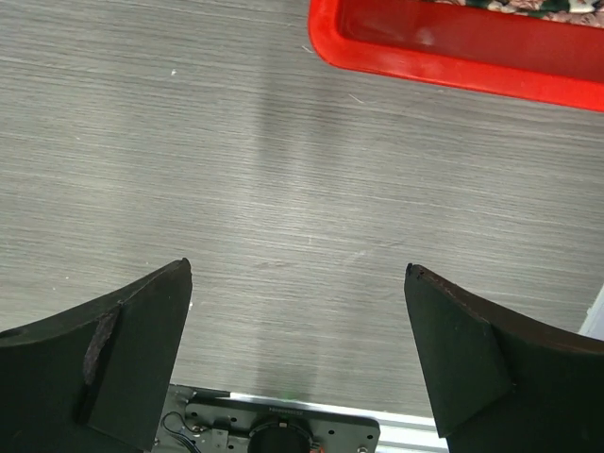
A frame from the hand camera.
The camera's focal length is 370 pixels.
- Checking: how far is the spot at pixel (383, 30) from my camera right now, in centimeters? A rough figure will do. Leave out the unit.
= 24
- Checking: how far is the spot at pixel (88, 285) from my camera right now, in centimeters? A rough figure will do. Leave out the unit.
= 33
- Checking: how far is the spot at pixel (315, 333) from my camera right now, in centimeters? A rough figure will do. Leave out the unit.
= 34
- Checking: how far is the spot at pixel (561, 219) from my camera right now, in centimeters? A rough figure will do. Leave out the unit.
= 29
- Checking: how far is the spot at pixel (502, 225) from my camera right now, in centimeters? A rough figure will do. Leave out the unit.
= 30
